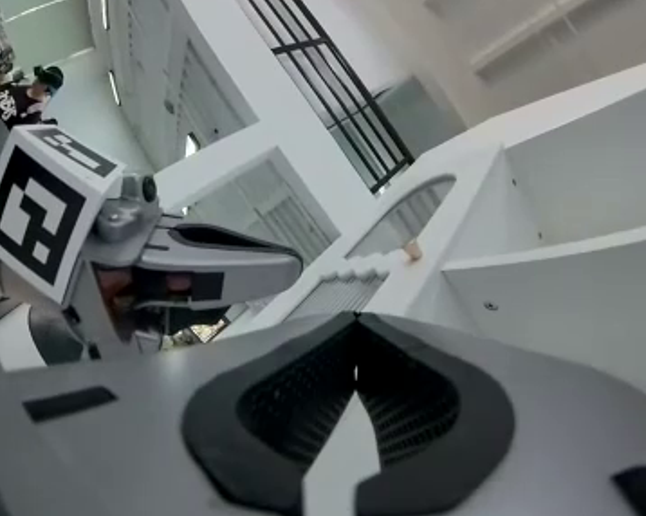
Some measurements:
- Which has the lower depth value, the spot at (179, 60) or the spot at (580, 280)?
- The spot at (580, 280).
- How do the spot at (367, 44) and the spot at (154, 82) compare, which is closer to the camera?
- The spot at (367, 44).
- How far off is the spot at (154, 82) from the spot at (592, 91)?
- 4.60 m.
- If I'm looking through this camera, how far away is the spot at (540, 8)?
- 1.72 m.
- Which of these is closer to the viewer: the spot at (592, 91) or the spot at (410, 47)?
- The spot at (592, 91).
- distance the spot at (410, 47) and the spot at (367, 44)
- 0.59 m.
